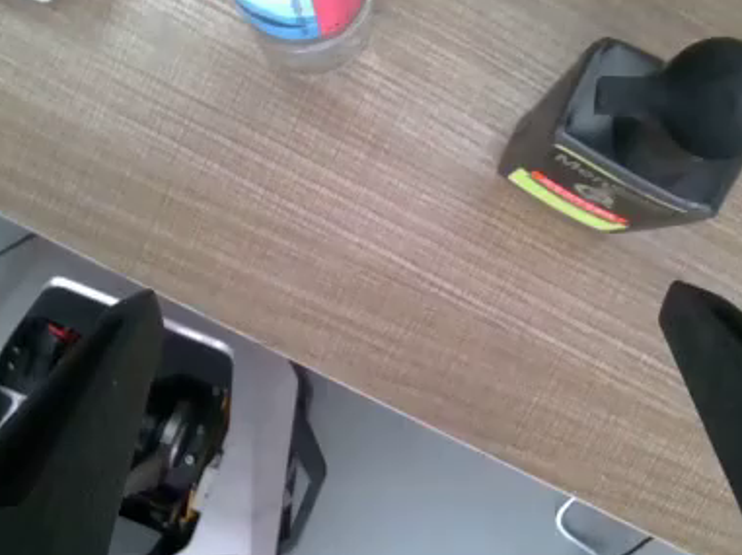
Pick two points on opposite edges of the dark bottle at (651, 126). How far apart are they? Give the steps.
Real span ~ 6.3 cm
Edge pixels: (566, 73), (735, 178)
Span in the image = sqrt((735 - 566)**2 + (178 - 73)**2) = 199 px
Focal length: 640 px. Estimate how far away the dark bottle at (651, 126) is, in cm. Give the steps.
Distance from the camera = focal length * real span / span in the image = 640 * 6.3 / 199 = 20.3 cm
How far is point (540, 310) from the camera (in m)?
0.315
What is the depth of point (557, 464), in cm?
32.5
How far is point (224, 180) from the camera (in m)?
0.304
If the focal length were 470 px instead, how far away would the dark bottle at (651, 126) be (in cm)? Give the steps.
Distance from the camera = focal length * real span / span in the image = 470 * 6.3 / 199 = 14.9 cm
